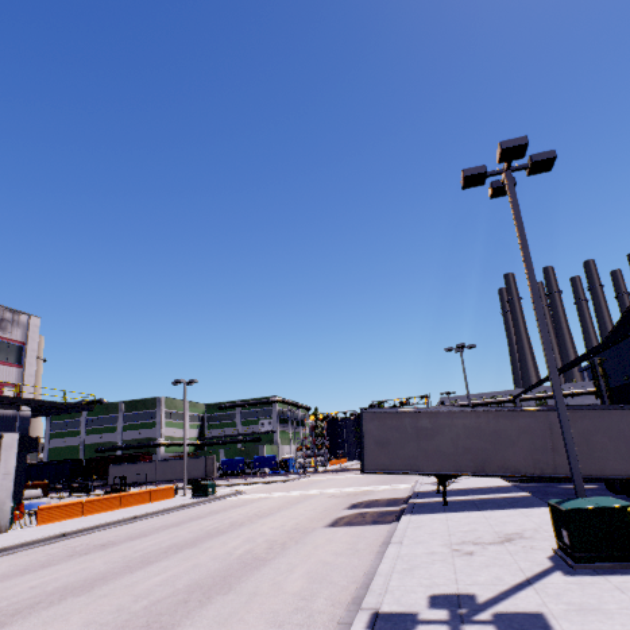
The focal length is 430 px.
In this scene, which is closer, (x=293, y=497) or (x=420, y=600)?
(x=420, y=600)

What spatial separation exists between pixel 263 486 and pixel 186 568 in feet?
115

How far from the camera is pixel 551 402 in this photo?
7308cm

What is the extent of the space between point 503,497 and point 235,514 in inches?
536

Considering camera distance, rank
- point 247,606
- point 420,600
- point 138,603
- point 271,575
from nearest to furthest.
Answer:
1. point 420,600
2. point 247,606
3. point 138,603
4. point 271,575

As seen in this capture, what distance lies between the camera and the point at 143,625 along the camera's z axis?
7.69 m

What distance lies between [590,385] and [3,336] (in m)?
80.7

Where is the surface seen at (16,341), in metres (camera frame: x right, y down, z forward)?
(-22.57, 2.20, 33.03)

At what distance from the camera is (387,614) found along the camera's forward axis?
647 cm

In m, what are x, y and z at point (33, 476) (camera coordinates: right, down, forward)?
(-48.81, 28.40, 74.31)

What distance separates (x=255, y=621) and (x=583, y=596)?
5425mm

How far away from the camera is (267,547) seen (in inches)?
538

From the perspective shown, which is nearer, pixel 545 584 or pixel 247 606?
pixel 545 584

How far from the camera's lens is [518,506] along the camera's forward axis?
1567cm

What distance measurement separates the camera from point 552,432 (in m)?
17.0

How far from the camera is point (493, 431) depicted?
693 inches

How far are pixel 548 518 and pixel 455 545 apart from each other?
440 cm

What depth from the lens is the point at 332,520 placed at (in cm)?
1806

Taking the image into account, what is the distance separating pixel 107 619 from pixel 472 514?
38.5 ft

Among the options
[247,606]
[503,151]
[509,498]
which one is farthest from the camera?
[509,498]

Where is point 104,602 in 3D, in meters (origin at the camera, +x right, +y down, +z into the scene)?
(-4.63, 6.37, 9.28)

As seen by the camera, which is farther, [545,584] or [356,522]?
[356,522]

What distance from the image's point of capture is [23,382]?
3271 cm
